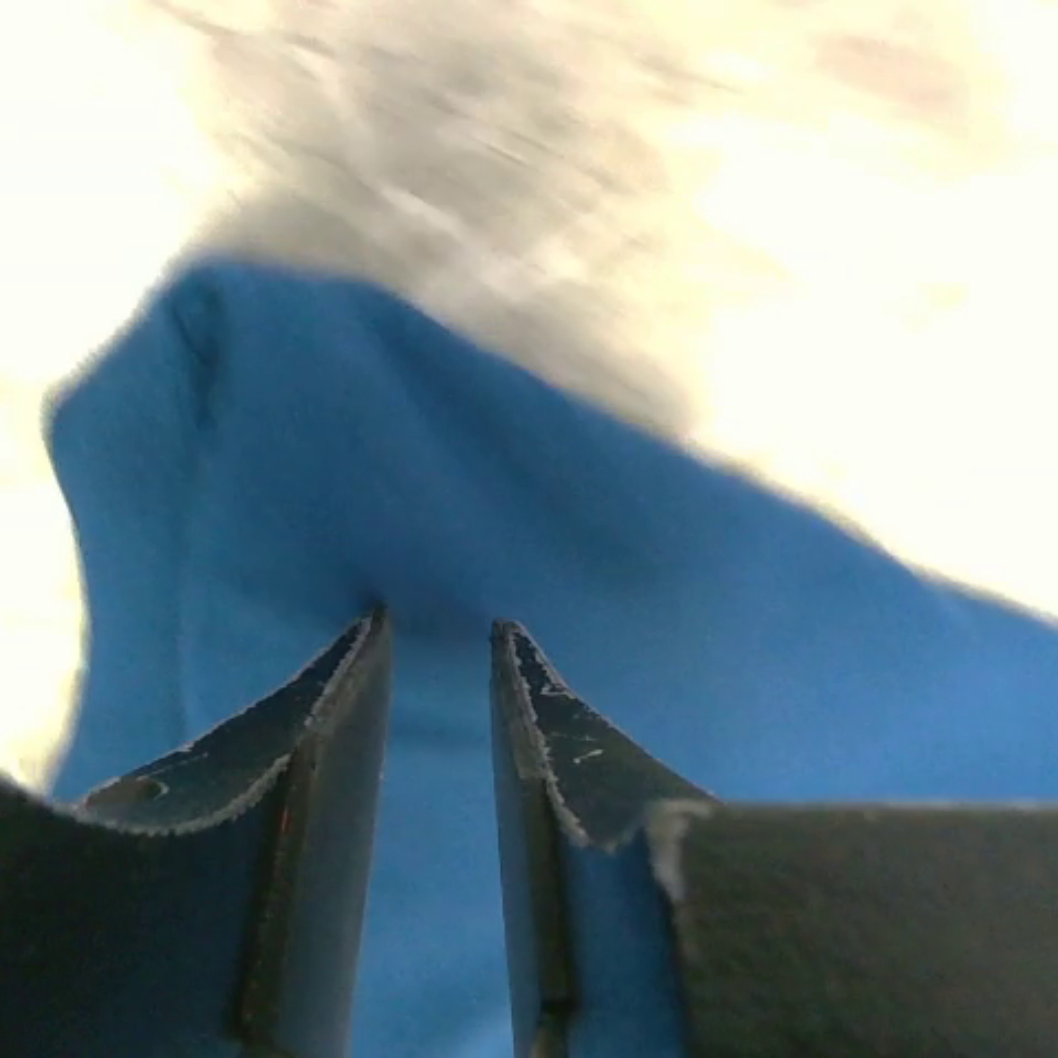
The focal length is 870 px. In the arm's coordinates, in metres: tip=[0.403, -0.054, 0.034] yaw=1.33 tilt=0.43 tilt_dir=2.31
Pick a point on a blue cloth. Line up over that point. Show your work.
Blue cloth: pixel (287, 452)
Going straight down, the gripper lands at: (419, 579)
Error right in the image ~ -0.021 m
Error up in the image ~ 0.028 m
Image right, in the arm's axes = (cos(yaw), sin(yaw)) = (cos(1.33), sin(1.33)) = (0.238, 0.971)
Image up, in the arm's axes = (-sin(yaw), cos(yaw)) = (-0.971, 0.238)
Move = error right * image right + error up * image up = -0.021 * (0.238, 0.971) + 0.028 * (-0.971, 0.238) = (-0.032, -0.014) m
New position = tip + move = (0.403, -0.054) + (-0.032, -0.014) = (0.371, -0.068) m
Distance to move = sqrt((-0.032)**2 + (-0.014)**2) = 0.035 m
Lined up to begin with (within 0.02 m)? 0.035 >= 0.02, so no
